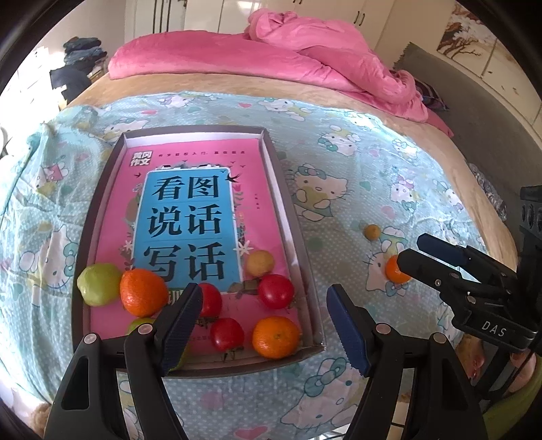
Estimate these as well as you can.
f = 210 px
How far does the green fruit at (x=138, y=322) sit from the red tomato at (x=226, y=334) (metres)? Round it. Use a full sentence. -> Measured point to point, the red tomato at (x=226, y=334) and the green fruit at (x=138, y=322) are 0.07 metres apart.
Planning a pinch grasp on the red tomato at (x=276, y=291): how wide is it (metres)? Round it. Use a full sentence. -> The breadth of the red tomato at (x=276, y=291) is about 0.03 metres.
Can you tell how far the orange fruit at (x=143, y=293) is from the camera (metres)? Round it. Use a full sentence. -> The range from the camera to the orange fruit at (x=143, y=293) is 0.14 metres.
